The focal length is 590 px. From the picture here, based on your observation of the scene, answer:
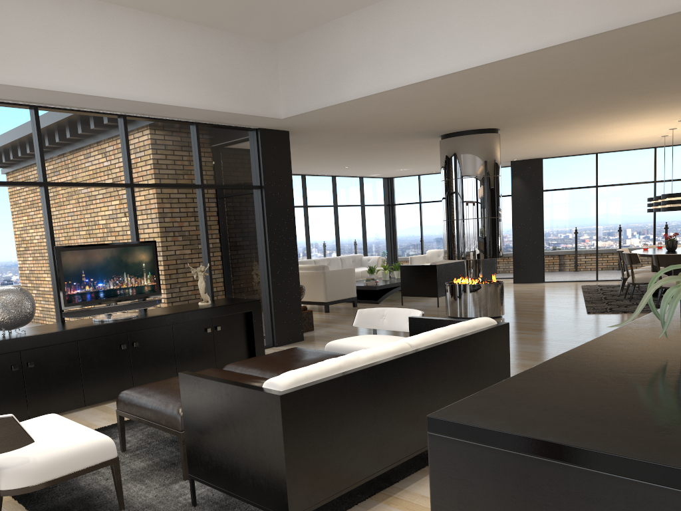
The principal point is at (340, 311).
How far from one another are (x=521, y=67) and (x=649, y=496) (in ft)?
16.5

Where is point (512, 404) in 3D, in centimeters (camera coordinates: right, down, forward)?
(33, 18, 114)

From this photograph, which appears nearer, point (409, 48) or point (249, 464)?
point (249, 464)

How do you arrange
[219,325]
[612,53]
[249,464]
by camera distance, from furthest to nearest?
[219,325]
[612,53]
[249,464]

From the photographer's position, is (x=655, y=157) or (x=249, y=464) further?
(x=655, y=157)

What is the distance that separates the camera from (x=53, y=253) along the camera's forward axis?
555 centimetres

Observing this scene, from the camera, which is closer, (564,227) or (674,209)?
(674,209)

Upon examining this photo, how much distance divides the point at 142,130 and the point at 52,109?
0.92m

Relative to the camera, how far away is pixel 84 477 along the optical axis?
3.64 m

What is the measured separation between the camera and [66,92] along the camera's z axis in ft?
16.4

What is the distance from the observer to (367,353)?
9.91 feet

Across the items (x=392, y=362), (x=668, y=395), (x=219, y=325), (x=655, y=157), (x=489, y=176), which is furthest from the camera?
(x=655, y=157)

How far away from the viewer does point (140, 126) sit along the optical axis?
6.17m

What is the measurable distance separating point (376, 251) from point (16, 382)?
11208 mm

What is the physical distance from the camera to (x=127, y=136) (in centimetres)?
602

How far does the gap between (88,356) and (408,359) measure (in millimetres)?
3297

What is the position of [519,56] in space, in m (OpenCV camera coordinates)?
(1.45, -2.07, 4.78)

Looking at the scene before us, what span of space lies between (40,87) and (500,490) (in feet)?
17.0

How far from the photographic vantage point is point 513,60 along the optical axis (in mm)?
4883

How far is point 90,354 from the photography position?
5197 mm

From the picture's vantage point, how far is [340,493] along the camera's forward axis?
2.81m

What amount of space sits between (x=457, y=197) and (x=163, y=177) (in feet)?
14.0

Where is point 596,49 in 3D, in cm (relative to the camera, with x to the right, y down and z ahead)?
(205, -210, 470)
